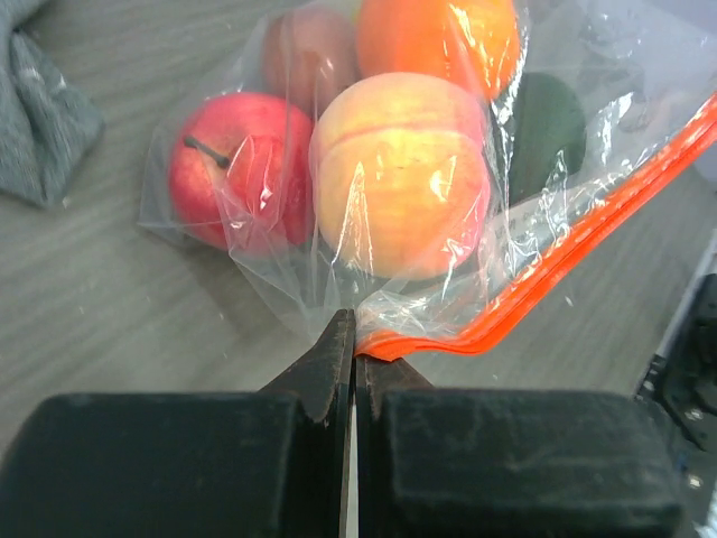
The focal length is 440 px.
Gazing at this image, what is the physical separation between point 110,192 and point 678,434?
466 millimetres

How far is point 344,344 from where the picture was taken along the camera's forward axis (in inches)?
4.34

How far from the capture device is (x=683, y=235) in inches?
19.19

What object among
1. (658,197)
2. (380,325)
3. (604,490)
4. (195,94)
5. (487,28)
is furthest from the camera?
(658,197)

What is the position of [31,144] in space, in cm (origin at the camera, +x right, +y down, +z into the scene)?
(-14.4, -5.6, 19.2)

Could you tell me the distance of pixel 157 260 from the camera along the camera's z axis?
0.231 m

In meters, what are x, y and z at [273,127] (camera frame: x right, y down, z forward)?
(-0.037, -0.062, 0.191)

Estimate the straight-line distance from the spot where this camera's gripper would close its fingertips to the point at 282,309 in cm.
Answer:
10.4

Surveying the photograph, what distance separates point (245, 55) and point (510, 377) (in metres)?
0.289

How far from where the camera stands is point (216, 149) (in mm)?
192

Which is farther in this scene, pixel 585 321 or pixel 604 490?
pixel 585 321

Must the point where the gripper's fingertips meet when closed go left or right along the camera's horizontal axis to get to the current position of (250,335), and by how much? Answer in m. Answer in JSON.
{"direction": "left", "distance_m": 0.057}

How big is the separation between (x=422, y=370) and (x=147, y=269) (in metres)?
0.173

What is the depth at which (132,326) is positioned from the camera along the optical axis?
0.708 feet

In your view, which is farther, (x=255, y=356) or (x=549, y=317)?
(x=549, y=317)

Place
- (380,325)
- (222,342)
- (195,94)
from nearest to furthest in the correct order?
(380,325)
(222,342)
(195,94)

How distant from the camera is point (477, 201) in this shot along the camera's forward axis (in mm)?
156

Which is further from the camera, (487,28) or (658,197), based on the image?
(658,197)

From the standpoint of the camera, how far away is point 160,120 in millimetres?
255

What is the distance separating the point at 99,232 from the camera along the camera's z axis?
0.222 m

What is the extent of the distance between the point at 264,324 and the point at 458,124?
150 millimetres

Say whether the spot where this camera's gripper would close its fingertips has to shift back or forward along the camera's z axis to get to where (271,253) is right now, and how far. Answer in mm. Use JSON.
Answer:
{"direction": "forward", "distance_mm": 41}

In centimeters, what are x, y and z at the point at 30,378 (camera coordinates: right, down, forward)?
(-14.5, 4.7, 19.2)

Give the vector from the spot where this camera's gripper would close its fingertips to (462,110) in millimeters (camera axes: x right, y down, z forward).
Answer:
(40, -76, 11)

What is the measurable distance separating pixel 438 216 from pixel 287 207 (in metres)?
0.067

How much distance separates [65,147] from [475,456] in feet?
0.779

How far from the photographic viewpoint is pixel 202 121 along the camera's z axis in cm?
19.8
